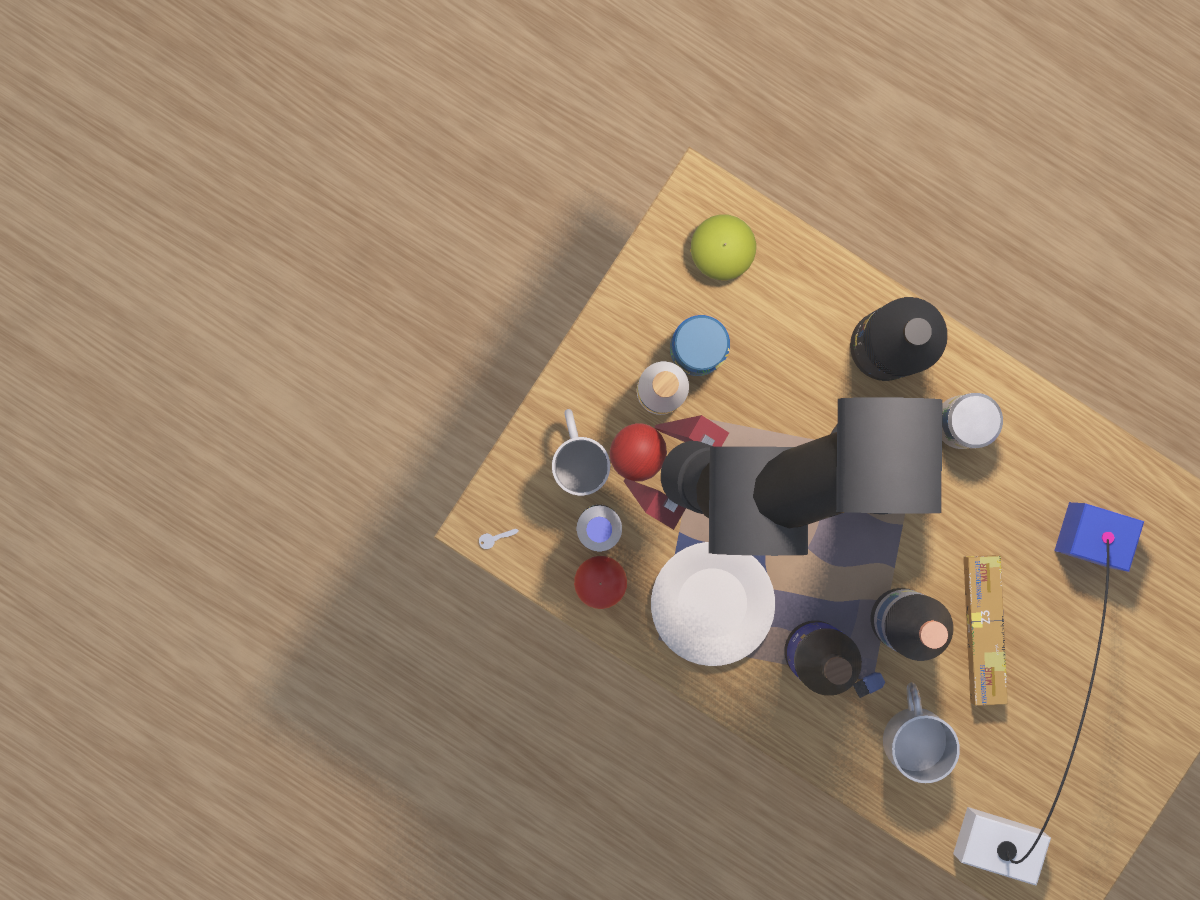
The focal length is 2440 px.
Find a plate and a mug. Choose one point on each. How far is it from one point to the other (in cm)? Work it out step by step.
Plate: at (712, 605), depth ≈ 301.9 cm
Mug: at (920, 742), depth ≈ 301.8 cm
Offset across the image ≈ 30.8 cm
Depth offset = 301.9 - 301.8 = 0.1 cm
Distance = √(offset across the image² + depth offset²) = √(30.8² + 0.1²) = 30.8 cm
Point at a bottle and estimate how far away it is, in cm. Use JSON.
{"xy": [599, 528], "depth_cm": 285.7}
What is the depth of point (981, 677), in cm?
298.1
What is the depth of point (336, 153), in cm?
366.0
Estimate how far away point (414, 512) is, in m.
3.66
